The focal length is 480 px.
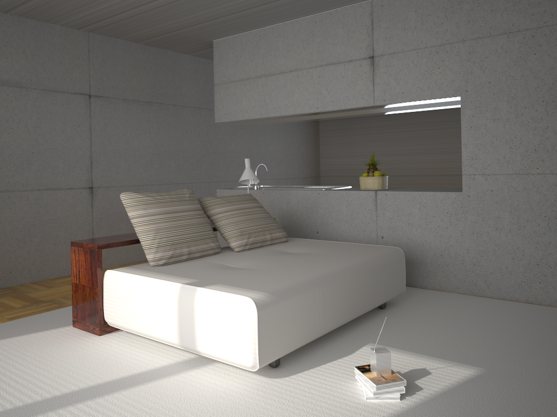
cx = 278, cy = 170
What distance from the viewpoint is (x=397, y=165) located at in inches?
376

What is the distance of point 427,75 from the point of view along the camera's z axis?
16.3ft

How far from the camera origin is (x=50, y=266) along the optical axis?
5.89m

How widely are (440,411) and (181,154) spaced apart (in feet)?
18.9

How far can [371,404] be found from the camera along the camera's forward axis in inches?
102

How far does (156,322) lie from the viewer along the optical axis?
133 inches

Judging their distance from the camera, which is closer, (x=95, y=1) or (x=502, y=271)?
(x=502, y=271)

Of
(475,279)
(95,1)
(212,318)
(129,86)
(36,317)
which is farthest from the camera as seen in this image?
(129,86)

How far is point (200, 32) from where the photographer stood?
645 cm

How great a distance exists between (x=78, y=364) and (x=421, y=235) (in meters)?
3.43

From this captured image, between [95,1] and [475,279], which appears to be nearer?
[475,279]

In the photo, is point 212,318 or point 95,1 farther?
point 95,1

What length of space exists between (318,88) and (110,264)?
365cm

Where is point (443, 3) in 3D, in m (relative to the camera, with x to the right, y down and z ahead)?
(1.67, -1.68, 4.85)

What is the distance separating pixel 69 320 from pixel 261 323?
7.32 ft

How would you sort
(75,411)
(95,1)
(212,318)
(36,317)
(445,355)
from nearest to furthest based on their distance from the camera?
1. (75,411)
2. (212,318)
3. (445,355)
4. (36,317)
5. (95,1)

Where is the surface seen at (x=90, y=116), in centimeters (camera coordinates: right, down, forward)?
(-248, -71, 634)

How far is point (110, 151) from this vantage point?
21.5 feet

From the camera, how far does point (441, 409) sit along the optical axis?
2518mm

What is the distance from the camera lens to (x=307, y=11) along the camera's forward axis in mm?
5675

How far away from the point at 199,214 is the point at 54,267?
2.69 meters

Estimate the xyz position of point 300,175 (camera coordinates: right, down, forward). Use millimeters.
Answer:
(461, 116, 10067)

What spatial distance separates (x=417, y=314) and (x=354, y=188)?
219cm
